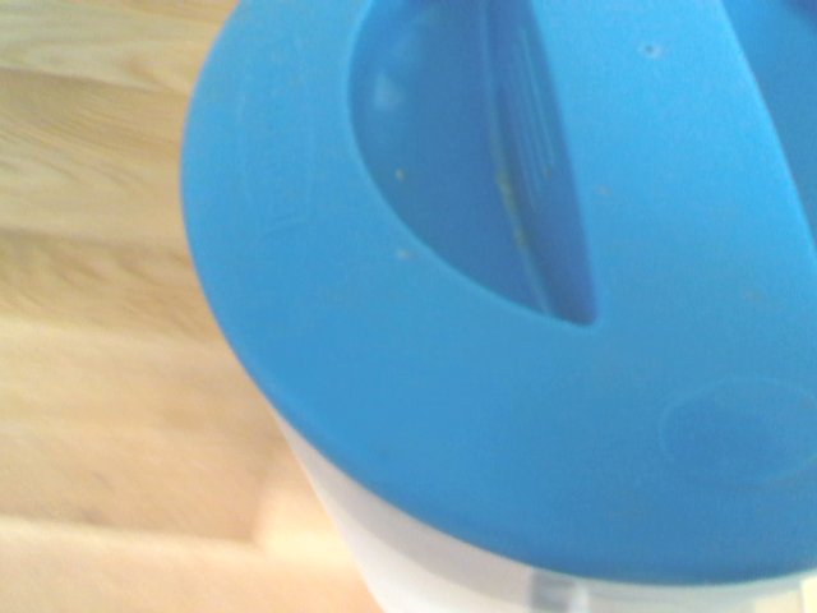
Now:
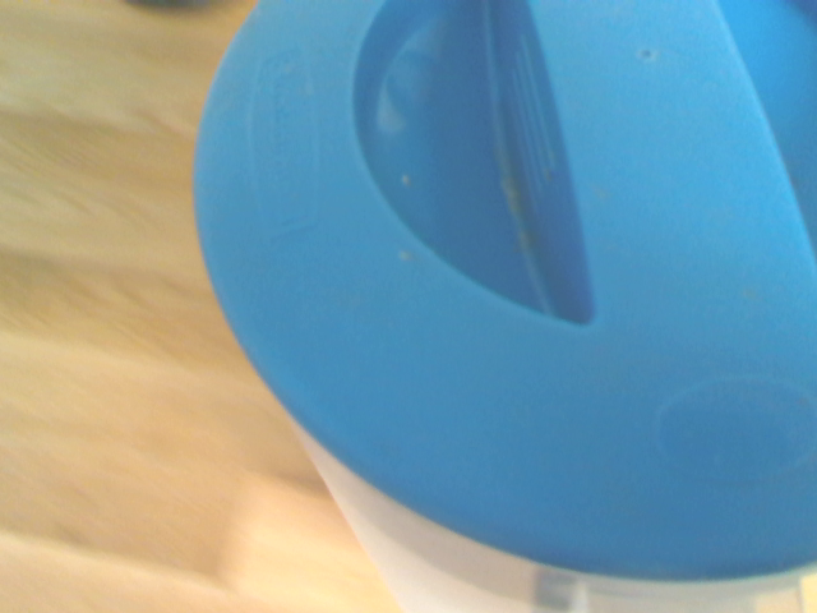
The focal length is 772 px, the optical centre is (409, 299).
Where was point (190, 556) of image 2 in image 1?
[224, 525]
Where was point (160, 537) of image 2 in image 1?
[190, 510]
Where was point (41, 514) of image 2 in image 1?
[61, 500]
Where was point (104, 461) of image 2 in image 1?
[118, 440]
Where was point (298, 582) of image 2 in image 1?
[334, 539]
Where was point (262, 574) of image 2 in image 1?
[298, 535]
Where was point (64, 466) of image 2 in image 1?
[76, 449]
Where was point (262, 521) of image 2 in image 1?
[290, 484]
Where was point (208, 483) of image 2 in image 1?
[230, 452]
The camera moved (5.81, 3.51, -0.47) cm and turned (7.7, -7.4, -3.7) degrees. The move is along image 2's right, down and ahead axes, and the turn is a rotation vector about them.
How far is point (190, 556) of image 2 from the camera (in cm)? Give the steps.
Same point in image 1: (224, 525)
Lens distortion: small
Without the rotation = (224, 525) rotated by (-7.7, 7.4, 3.7) degrees = (303, 626)
Parallax in x = 303 − 190 = 113 px
Pixels from centre = 303 − 409 = -106 px
Depth = (focal length × move right − pixels from centre × move ahead) ÷ parallax = (772 × 5.81 − (-106) × (-0.47)) ÷ 113 = (4485.32 − 49.82) ÷ 113 = 4435.5 ÷ 113 = 39.3 cm
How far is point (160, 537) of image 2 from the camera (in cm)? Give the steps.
Same point in image 1: (190, 510)
Lens distortion: small
Without the rotation = (190, 510) rotated by (-7.7, 7.4, 3.7) degrees = (271, 606)
Parallax in x = 271 − 160 = 111 px
Pixels from centre = 271 − 409 = -138 px
Depth = (focal length × move right − pixels from centre × move ahead) ÷ parallax = (772 × 5.81 − (-138) × (-0.47)) ÷ 111 = (4485.32 − 64.86) ÷ 111 = 4420.46 ÷ 111 = 39.8 cm
